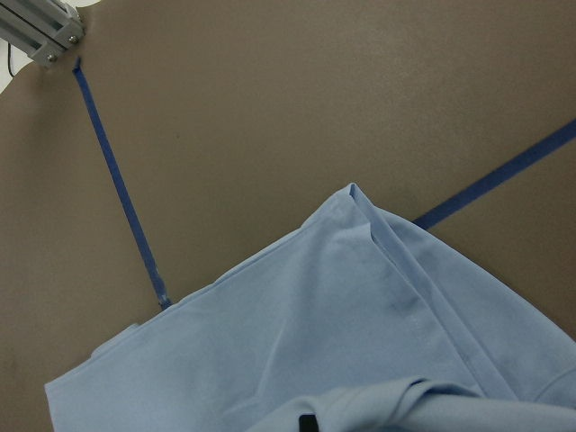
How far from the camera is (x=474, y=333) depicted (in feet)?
0.835

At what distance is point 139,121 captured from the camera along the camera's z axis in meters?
0.404

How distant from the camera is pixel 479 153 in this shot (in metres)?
0.278

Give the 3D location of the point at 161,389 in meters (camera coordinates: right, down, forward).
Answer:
(-0.100, 0.137, 0.326)

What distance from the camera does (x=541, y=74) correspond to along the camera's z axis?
0.276 meters

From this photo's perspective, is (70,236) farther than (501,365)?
Yes

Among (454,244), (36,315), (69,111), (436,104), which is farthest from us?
(69,111)

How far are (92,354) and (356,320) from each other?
234 millimetres

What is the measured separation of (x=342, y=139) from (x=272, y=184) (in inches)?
2.56

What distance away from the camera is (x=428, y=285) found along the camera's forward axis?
270 mm

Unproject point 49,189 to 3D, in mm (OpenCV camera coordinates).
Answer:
(-248, -26, 429)

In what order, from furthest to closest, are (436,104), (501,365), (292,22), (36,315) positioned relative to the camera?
(36,315), (292,22), (436,104), (501,365)

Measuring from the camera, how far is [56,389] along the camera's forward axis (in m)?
0.363

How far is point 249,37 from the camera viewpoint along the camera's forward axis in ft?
1.235

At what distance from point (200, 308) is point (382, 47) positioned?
0.250m

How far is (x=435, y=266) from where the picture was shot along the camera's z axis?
27.1 cm

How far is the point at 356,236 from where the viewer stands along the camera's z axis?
0.287 metres

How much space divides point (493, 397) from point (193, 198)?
0.857 ft

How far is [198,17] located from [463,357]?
1.228 feet

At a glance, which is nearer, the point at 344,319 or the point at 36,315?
the point at 344,319

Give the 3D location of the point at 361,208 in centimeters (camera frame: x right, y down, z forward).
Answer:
(5.0, -0.4, 28.9)

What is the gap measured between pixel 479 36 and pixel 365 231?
0.537ft

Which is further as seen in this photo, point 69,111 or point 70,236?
point 69,111
